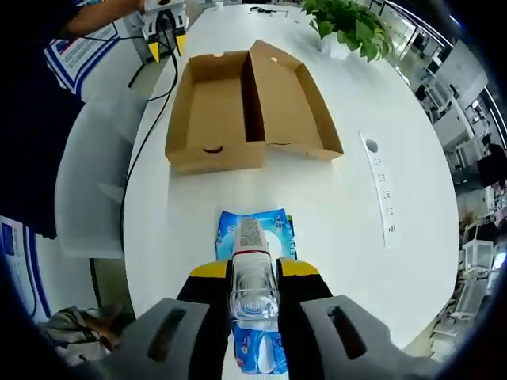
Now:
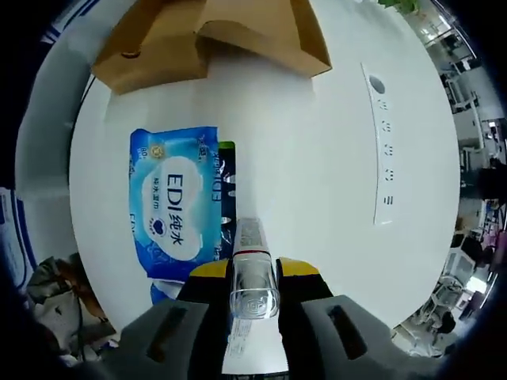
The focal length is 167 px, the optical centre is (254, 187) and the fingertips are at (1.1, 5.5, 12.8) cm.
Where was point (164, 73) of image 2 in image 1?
[232, 165]
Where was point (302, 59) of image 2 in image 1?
[324, 153]
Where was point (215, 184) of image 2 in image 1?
[291, 244]
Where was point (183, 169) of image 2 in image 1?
[268, 238]
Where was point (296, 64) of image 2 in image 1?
[320, 155]
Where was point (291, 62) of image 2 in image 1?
[320, 156]
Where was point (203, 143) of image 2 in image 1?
[280, 220]
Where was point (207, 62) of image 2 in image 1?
[263, 157]
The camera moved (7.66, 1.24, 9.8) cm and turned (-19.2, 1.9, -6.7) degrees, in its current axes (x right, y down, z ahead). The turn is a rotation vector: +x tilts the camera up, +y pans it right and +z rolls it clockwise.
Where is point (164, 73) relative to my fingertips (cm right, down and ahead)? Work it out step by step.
Match in image 1: (232, 165)
Lens distortion: too large to triangulate
Depth ≈ 15.4 cm
Right of the camera ≈ -11.5 cm
Down from the camera ≈ -14.6 cm
Offset = (right, down, depth) - fingertips = (-11.5, -14.6, 15.4) - (1.1, 5.5, 12.8) = (-12.6, -20.1, 2.6) cm
Would the fingertips close on that exact spot? no
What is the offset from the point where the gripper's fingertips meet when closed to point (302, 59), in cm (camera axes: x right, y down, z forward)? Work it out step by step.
Match in image 1: (324, 153)
Lens distortion: too large to triangulate
Depth ≈ 13.8 cm
Right of the camera ≈ 5.3 cm
Down from the camera ≈ -14.0 cm
Offset = (right, down, depth) - fingertips = (5.3, -14.0, 13.8) - (1.1, 5.5, 12.8) = (4.2, -19.5, 1.0) cm
Would the fingertips close on that exact spot? no
